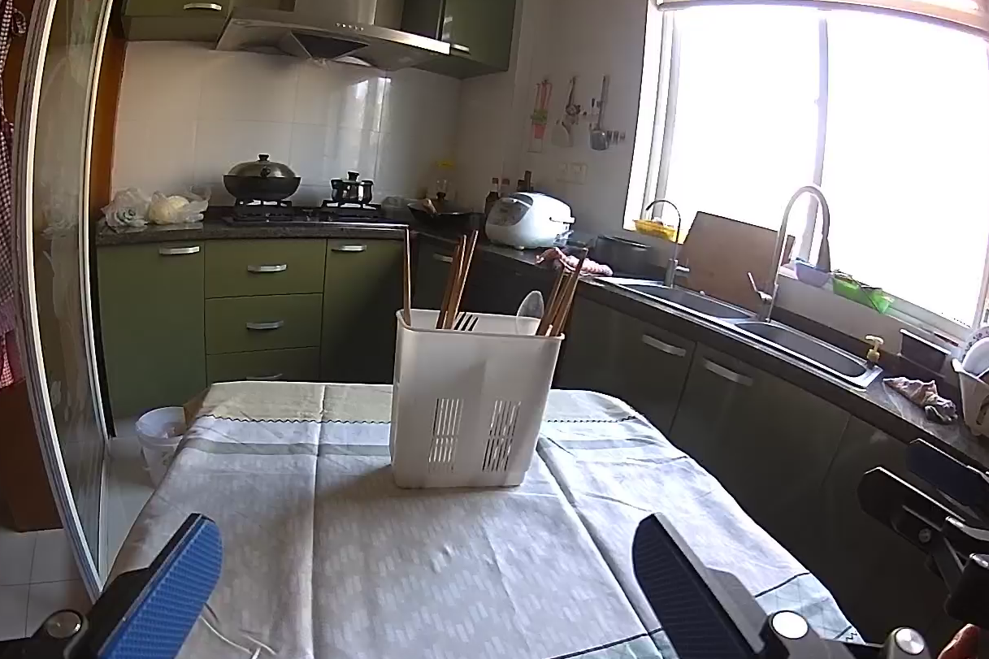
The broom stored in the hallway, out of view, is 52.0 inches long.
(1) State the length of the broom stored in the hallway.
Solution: The broom is 52.0 inches long.
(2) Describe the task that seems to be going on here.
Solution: A gripper seems to be handling utensils at a holder on a kitchen table.
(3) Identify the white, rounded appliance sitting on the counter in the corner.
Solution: It looks like a rice cooker.
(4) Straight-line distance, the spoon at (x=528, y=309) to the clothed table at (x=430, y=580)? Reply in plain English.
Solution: Roughly 268 mm in a straight line.
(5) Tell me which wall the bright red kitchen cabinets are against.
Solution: The cabinets aren't bright red; they are green, and they run along the back wall and under the window.
